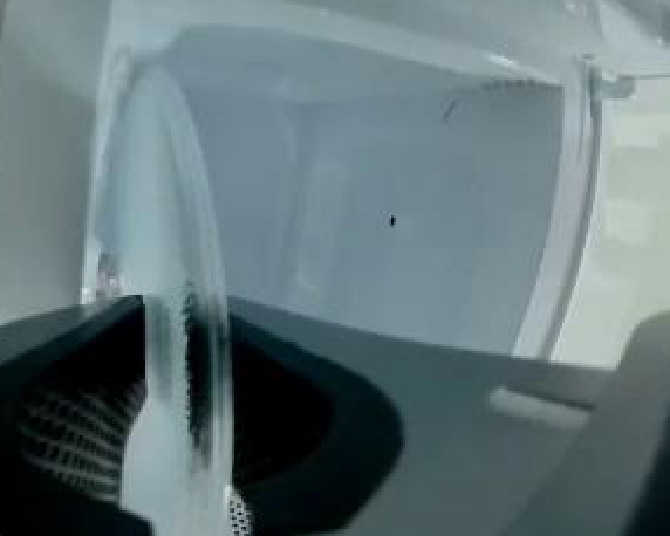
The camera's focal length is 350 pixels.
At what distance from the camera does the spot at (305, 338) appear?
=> 8.5 cm
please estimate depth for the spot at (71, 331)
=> 6.8 cm
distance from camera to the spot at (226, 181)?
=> 34.3 cm
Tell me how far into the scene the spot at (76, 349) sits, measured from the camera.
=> 6.2 cm
